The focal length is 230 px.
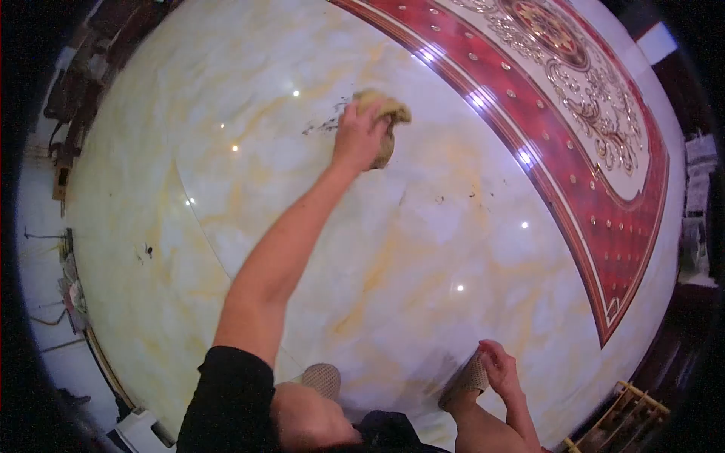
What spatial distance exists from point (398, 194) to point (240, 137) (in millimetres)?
477

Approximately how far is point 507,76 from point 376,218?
1.989 feet

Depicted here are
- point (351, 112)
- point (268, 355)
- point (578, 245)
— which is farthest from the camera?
point (578, 245)

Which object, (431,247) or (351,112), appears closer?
(351,112)

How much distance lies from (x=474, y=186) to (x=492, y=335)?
40.3 cm

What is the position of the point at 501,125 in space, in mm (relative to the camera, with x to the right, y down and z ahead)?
(350, -268, 510)

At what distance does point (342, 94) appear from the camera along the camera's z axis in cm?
53.4

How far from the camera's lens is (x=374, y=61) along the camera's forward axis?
52.5cm

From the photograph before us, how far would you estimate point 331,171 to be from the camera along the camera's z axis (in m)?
0.323

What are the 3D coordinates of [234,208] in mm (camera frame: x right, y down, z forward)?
(-368, -44, 544)

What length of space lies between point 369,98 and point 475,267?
1.471 ft

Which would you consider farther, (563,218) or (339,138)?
(563,218)

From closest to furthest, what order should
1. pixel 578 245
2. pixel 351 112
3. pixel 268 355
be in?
pixel 268 355 → pixel 351 112 → pixel 578 245

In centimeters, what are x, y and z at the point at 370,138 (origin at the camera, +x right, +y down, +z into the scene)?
(-0.1, -13.6, 34.7)

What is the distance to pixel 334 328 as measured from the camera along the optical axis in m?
0.522

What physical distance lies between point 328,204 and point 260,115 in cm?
45.6

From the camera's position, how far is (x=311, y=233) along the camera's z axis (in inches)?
11.54

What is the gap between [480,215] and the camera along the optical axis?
0.522 meters

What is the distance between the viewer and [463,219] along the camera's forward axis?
52.3 cm

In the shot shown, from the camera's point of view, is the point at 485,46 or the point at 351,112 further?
the point at 485,46

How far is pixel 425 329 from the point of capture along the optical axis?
0.522 m

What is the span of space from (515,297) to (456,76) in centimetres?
62.7

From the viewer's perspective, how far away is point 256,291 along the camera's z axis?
22.7 cm
